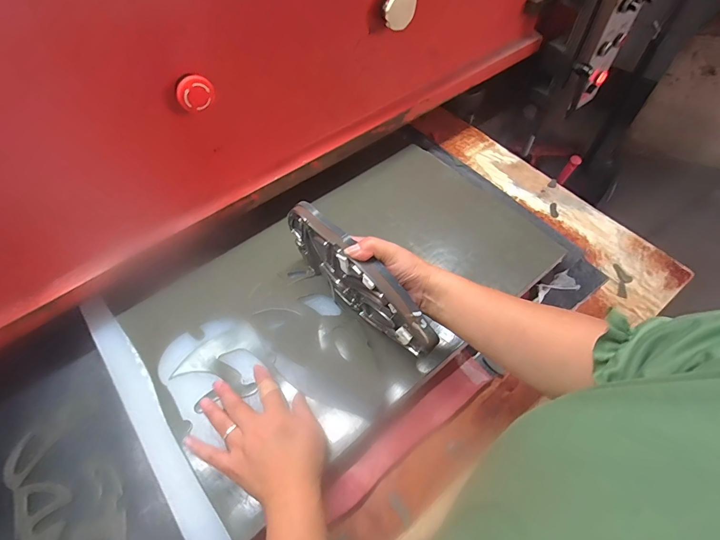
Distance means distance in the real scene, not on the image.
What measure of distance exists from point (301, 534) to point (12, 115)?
59.9 centimetres

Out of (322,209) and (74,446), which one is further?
(322,209)

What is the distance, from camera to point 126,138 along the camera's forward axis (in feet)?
1.813

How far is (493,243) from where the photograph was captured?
0.571 m

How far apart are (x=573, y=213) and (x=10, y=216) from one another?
88.1 cm

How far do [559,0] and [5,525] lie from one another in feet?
3.845

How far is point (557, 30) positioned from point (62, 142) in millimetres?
938

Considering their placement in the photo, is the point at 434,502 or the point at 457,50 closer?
the point at 434,502

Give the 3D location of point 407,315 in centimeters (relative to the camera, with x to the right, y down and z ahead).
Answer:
(5.1, 4.9, 39.1)

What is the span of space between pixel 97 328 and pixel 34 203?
218 mm

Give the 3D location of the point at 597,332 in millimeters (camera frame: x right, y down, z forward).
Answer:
(216, 57, 335)

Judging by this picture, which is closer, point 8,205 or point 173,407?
point 173,407

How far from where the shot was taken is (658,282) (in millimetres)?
568

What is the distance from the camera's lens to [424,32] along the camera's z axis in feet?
1.891

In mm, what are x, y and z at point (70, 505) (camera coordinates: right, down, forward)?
(-330, 267, 419)

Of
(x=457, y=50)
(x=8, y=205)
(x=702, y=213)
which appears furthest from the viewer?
(x=702, y=213)

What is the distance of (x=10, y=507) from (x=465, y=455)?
519mm

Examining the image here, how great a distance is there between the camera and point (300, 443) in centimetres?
37.8

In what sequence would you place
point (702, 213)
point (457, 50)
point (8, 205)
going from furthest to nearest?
point (702, 213) → point (457, 50) → point (8, 205)

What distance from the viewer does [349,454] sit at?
42.5cm

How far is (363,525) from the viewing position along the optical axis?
0.392 meters

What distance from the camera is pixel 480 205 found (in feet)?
2.008

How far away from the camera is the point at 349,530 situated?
1.266 feet
